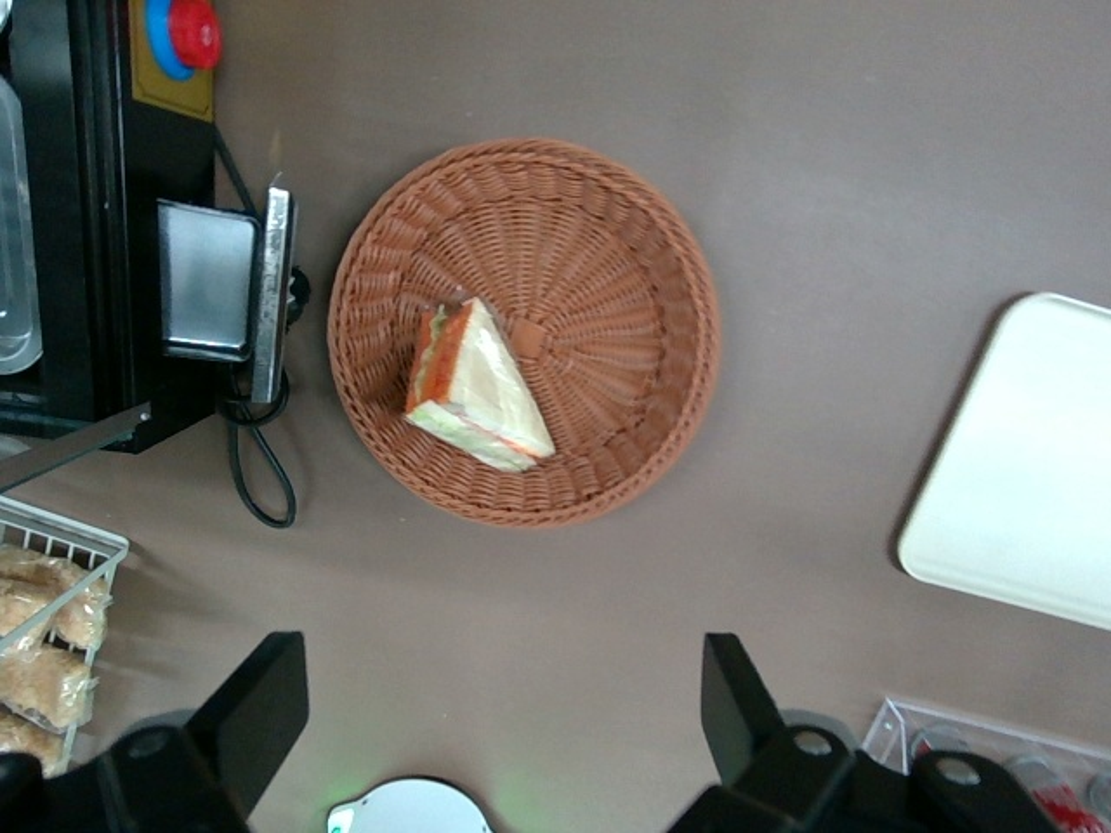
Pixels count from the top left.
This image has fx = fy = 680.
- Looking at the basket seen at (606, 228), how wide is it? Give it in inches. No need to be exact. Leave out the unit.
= 11
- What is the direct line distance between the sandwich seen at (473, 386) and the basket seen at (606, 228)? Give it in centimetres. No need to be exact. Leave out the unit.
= 17
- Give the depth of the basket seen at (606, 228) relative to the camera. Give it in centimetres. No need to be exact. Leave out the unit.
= 52
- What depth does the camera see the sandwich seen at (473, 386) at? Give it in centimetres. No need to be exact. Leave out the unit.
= 46
